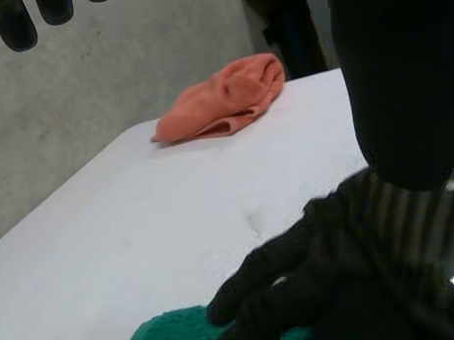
> How far away does the orange cloth near x=222, y=100 sit from the point where this was shot? [millimeters]
630
> How much length does the orange cloth near x=222, y=100 have? [millimeters]
258
